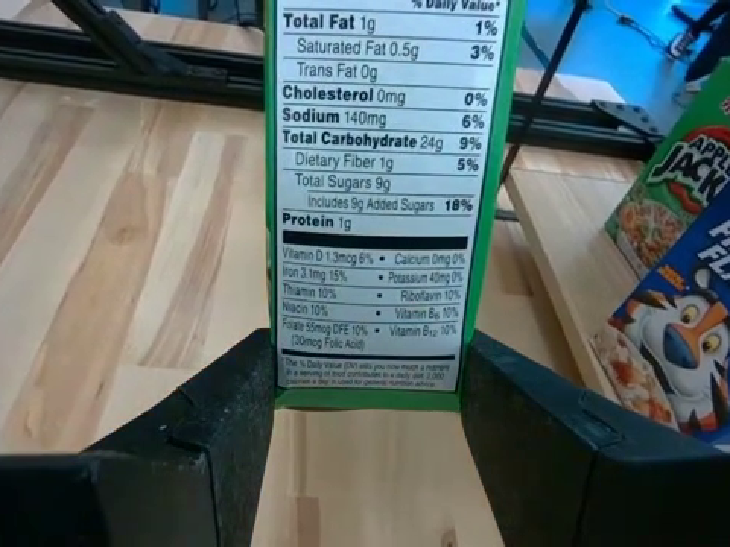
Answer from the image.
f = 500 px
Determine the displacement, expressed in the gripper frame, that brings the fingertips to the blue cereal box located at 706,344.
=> 5.5 in right, then 1.7 in down, then 3.1 in forward
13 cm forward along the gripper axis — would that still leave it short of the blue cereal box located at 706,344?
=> no
